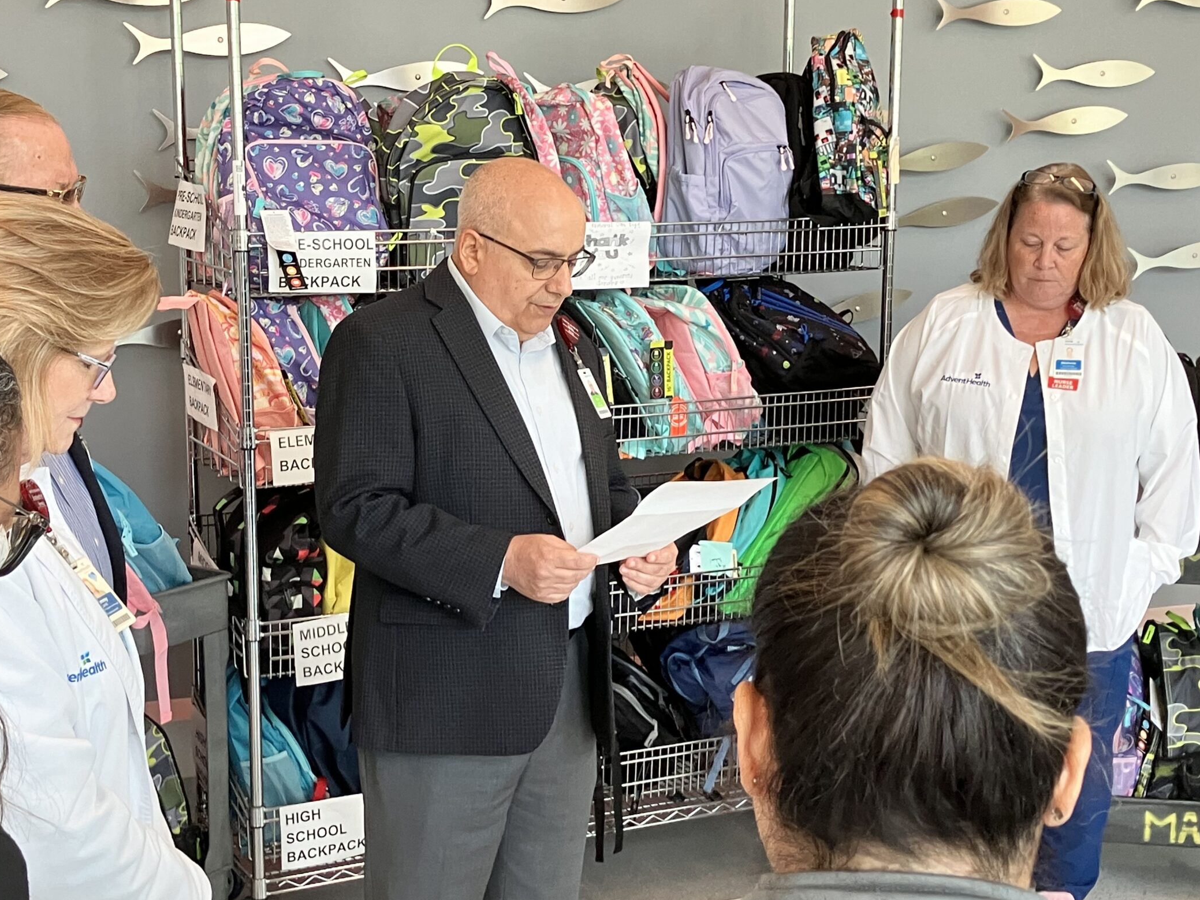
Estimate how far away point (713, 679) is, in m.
3.508
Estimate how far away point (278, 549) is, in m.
3.105
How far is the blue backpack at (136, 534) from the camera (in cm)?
278.5
